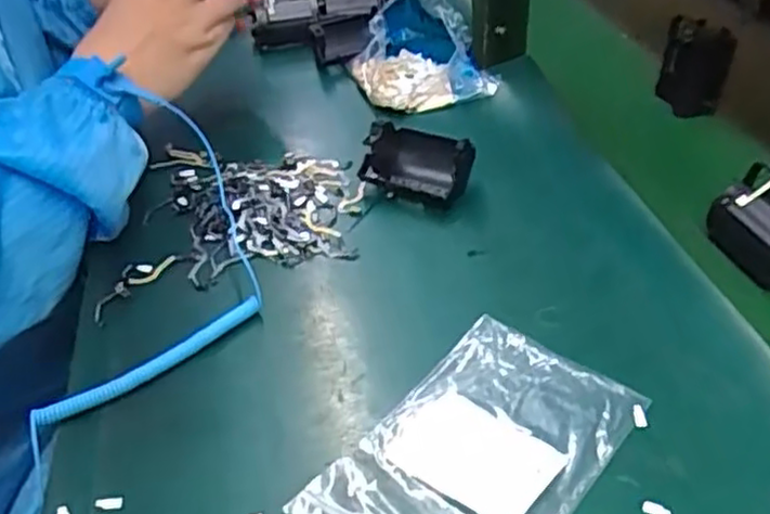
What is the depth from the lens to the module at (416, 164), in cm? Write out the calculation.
Edge pixels: (363, 142), (472, 166)
Actual size across the line of sight ≈ 8.0 cm
Size in the image = √((472 - 363)² + (166 - 142)²) = 112 px
Focal length ≈ 750 px
Distance = focal length · actual size / size in the image = 750 · 8.0 / 112 = 53.6 cm
